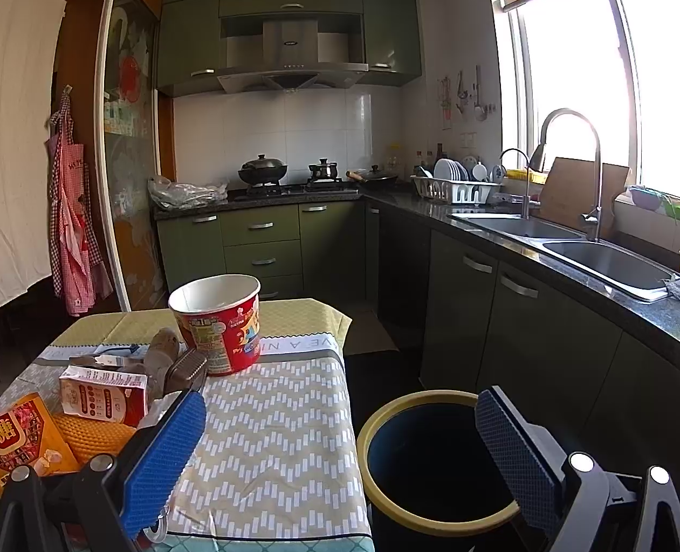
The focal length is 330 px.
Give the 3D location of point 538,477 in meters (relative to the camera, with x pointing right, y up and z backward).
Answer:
(0.051, -0.050, -0.062)

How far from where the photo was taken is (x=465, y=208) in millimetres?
1335

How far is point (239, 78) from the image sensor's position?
177.1 centimetres

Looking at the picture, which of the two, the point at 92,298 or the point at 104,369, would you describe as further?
the point at 92,298

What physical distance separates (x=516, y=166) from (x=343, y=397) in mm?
1498

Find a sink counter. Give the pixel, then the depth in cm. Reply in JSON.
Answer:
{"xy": [582, 253], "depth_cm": 81.7}

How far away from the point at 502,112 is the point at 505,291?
1.130m

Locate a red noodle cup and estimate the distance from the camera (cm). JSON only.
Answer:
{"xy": [217, 324], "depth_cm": 38.6}

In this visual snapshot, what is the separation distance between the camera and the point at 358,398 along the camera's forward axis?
1367 mm

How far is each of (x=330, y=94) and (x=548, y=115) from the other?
1.821 metres

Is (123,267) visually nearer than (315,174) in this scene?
Yes

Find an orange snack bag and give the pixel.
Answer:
(16,445)

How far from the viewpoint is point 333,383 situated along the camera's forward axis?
407 mm

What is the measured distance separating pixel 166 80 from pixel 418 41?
5.505 feet

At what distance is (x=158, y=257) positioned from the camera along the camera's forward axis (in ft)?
5.982

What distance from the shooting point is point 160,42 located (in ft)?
5.005

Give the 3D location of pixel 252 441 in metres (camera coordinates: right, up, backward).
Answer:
(-0.093, -0.173, -0.309)

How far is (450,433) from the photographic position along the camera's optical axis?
1.410ft

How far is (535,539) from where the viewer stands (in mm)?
548

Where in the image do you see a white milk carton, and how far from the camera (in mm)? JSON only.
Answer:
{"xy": [102, 393], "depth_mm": 290}

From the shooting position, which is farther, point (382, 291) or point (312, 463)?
point (382, 291)
